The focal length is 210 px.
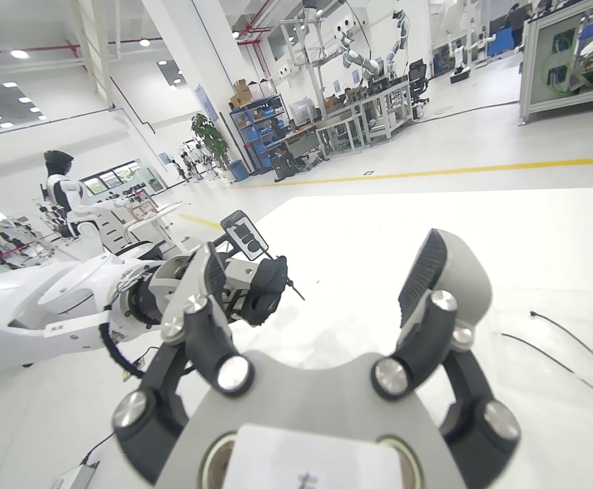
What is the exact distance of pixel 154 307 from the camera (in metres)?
0.201

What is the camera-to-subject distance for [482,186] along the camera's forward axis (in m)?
1.623

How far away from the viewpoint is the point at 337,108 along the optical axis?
400.2 cm

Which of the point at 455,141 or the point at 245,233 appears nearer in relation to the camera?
the point at 245,233

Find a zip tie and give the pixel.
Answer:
(296, 291)

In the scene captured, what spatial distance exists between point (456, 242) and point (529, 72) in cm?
344.1

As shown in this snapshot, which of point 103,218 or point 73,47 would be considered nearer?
point 103,218

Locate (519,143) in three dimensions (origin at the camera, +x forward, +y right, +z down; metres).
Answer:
(2.004, 1.984, -0.829)

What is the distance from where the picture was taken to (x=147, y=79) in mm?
5437

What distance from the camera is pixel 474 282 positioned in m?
0.077

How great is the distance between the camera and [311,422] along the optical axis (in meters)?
0.048

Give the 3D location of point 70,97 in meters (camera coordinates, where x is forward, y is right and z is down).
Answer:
(4.799, -5.706, -3.075)

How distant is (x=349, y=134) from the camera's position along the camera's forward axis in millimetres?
3824

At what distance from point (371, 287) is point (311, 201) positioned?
0.515 metres

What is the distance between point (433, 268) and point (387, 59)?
4.724 metres

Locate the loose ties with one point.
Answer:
(563, 329)

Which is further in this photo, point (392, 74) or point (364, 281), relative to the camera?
point (392, 74)

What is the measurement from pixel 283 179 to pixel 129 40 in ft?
17.679

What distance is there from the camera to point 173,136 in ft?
19.214
